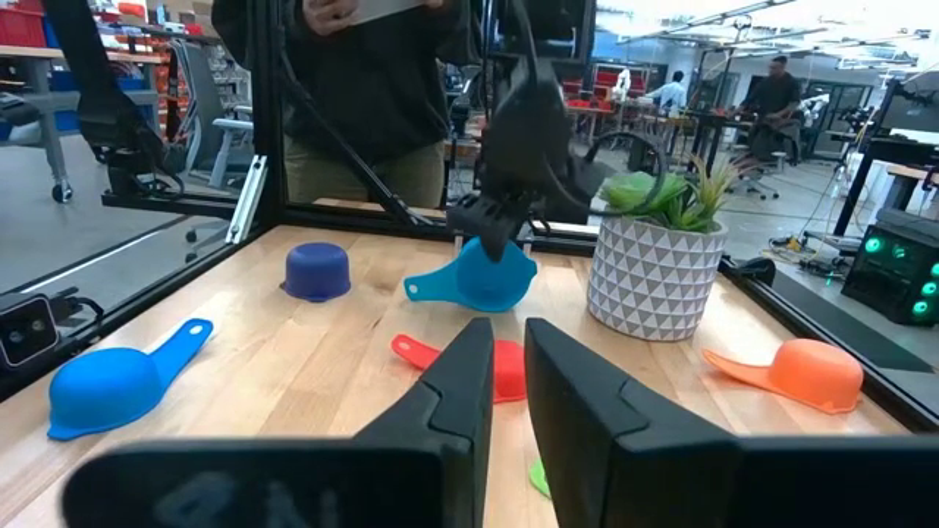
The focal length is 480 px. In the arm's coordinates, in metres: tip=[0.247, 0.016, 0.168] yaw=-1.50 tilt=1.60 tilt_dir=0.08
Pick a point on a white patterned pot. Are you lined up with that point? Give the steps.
White patterned pot: at (662, 257)
Where the gripper would land if lowered vertically: below the image
Offset right in the image ≈ 0.188 m
Offset up in the image ≈ 0.362 m
Image right, in the arm's axes = (cos(yaw), sin(yaw)) = (cos(-1.50), sin(-1.50)) = (0.071, -0.997)
Image up, in the arm's axes = (-sin(yaw), cos(yaw)) = (0.997, 0.071)
Move = offset right · image right + offset up · image up = 0.188 · (0.071, -0.997) + 0.362 · (0.997, 0.071) = (0.374, -0.162) m
Goal = tip + move = (0.247, 0.016) + (0.374, -0.162) = (0.621, -0.146) m
Length of the move = √(0.374² + (-0.162)²) = 0.408 m
Lined up (within 0.02 m)? 0.408 ≥ 0.02, so no
